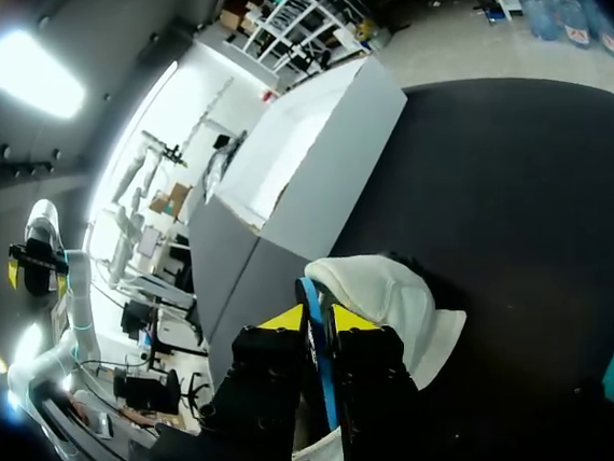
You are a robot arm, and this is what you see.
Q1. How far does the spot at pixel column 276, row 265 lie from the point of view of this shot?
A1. Roughly 38.0 cm.

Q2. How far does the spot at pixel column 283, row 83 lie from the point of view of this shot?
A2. Roughly 420.1 cm.

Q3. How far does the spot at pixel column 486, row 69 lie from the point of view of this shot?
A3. Roughly 93.6 cm.

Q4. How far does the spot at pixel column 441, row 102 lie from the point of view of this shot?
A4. Roughly 23.5 cm.

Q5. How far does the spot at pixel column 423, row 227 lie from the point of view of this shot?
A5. Roughly 20.2 cm.

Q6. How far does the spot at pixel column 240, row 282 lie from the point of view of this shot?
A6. Roughly 46.0 cm.

